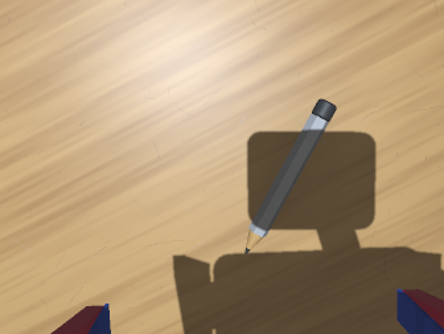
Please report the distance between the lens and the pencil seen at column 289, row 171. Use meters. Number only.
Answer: 0.201
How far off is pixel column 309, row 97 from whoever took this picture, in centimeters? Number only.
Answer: 20.4
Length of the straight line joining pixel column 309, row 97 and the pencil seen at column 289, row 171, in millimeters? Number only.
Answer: 40
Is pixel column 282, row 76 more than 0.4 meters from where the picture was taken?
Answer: No
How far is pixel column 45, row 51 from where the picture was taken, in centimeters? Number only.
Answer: 20.4
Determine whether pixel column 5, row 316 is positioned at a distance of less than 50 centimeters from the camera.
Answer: Yes
